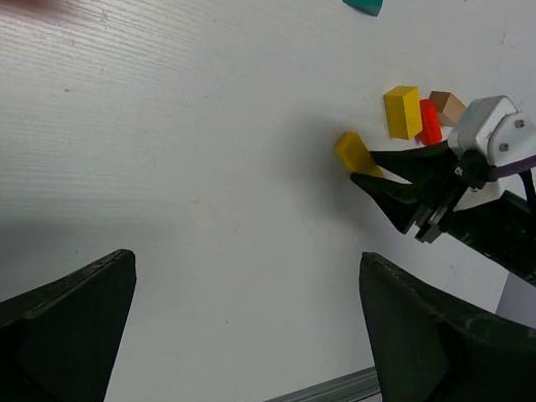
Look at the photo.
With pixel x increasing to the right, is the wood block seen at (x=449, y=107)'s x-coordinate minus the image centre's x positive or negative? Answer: positive
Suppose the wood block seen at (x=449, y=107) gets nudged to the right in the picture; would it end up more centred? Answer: no
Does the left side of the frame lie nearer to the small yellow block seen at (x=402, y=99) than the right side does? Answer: no
